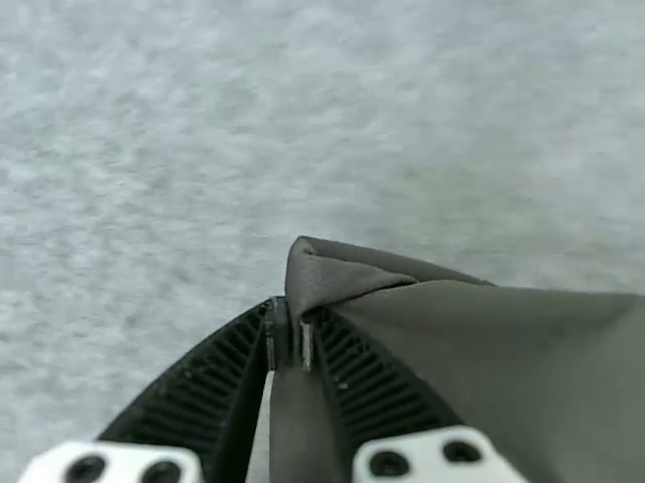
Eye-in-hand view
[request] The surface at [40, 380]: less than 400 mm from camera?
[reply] yes
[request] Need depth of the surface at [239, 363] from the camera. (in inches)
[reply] Somewhere near 4.0 in.
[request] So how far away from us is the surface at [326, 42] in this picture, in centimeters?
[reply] Estimated at 21.8 cm.
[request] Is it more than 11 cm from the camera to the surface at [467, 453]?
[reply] no
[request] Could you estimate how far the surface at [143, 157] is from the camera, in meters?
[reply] 0.206 m from the camera.
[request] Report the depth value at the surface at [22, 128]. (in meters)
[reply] About 0.197 m.
